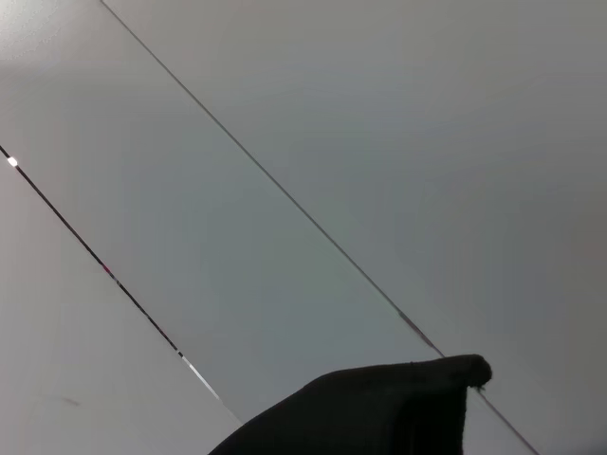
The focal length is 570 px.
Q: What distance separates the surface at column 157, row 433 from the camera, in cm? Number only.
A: 80.6
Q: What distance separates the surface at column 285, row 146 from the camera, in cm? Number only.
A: 58.3
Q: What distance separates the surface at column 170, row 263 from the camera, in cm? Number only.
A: 76.1
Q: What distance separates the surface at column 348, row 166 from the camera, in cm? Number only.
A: 55.1
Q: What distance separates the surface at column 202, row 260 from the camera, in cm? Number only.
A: 72.3
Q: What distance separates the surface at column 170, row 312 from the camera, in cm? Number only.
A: 80.6
